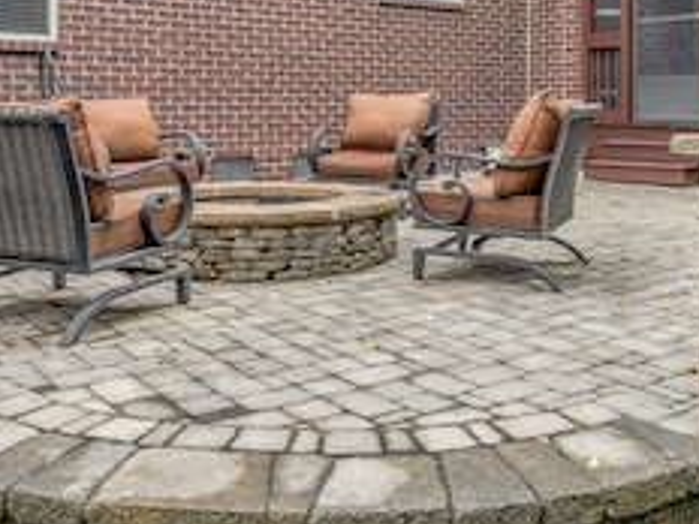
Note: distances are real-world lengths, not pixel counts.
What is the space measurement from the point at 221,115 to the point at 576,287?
12.2 feet

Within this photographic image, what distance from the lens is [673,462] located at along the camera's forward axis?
2.26 metres

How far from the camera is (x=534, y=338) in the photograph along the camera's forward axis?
3.33 meters

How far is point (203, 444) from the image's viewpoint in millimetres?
2361

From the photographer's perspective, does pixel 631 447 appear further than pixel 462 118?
No

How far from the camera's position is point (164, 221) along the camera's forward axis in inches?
150

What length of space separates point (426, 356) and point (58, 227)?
142 centimetres

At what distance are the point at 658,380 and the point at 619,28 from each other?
21.0 feet

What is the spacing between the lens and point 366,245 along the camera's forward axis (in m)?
4.69

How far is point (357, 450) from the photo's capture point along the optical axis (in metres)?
2.33

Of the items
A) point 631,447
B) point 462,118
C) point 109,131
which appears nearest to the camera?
point 631,447

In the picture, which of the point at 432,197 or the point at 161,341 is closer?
the point at 161,341

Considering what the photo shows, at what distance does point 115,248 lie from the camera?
357 cm

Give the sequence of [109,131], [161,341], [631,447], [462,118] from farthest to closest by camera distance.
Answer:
[462,118] → [109,131] → [161,341] → [631,447]

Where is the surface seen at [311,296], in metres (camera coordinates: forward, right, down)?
(4.06, -0.16, 0.13)

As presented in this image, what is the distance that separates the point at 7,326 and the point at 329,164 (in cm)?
318

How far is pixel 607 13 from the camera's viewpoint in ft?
28.1

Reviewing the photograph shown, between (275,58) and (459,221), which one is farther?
(275,58)

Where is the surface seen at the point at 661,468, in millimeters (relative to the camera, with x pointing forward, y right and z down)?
(2229, 744, 475)

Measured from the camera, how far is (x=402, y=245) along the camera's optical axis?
5346mm

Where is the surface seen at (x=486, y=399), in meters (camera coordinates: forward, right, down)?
(2.69, 0.40, 0.38)

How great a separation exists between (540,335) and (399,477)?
137 centimetres

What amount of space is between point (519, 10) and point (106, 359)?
6.94m
